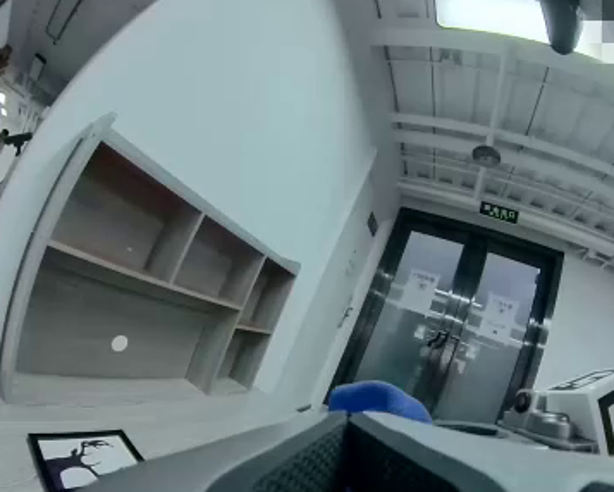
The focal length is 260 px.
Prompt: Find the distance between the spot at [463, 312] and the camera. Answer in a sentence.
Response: As far as I can tell, the spot at [463, 312] is 2.30 metres from the camera.

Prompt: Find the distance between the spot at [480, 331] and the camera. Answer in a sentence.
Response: As far as I can tell, the spot at [480, 331] is 2.16 metres from the camera.

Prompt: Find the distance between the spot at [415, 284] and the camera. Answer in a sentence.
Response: As far as I can tell, the spot at [415, 284] is 2.61 metres from the camera.

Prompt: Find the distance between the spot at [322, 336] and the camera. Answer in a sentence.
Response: As far as I can tell, the spot at [322, 336] is 2.05 metres from the camera.

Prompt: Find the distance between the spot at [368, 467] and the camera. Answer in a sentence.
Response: As far as I can tell, the spot at [368, 467] is 0.07 metres from the camera.

